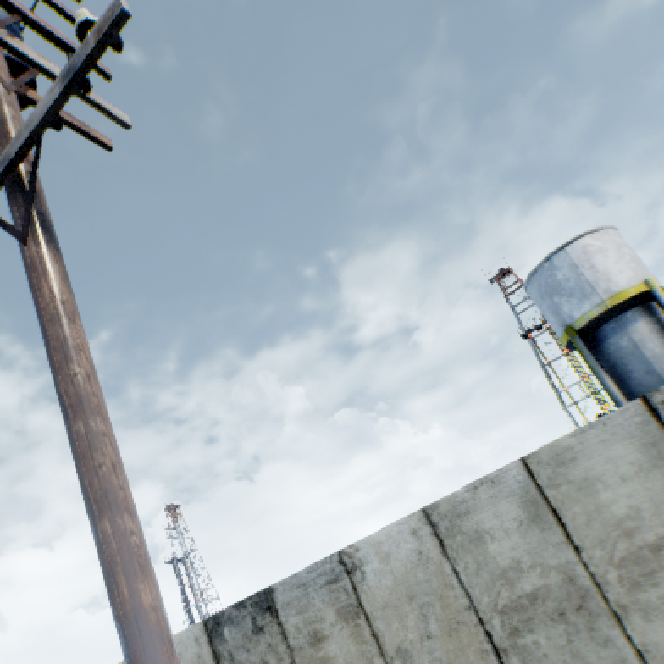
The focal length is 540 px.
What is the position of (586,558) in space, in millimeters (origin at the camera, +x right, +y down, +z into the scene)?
(2408, 2191, 5104)

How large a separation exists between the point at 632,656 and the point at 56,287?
219 inches

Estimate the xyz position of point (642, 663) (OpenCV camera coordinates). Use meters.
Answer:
(2.75, 2.98, 4.68)

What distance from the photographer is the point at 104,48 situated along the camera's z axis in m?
2.97

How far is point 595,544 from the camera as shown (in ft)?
16.7

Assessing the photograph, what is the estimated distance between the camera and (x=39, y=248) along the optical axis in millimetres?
2994

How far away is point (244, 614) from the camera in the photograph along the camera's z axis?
6762 mm

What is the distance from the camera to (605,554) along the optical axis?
16.5 feet

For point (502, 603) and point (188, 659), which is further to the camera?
point (188, 659)

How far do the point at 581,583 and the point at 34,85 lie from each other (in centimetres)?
669

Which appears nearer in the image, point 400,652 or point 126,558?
point 126,558

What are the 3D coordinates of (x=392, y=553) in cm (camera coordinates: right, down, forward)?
(67, 258, 602)

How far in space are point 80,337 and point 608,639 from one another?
5206 millimetres

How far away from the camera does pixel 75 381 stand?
2.59 m

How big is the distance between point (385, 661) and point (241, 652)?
2105 mm

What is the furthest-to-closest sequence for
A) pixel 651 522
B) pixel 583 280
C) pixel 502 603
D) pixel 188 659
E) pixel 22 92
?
pixel 583 280 → pixel 188 659 → pixel 502 603 → pixel 651 522 → pixel 22 92

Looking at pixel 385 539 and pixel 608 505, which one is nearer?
pixel 608 505

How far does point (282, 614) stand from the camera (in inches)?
256

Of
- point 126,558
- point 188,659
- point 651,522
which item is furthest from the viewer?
point 188,659

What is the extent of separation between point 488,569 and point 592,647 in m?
1.10

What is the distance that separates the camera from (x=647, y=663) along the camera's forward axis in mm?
4664

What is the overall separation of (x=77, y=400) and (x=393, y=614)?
15.7ft

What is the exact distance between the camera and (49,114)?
3.05 metres
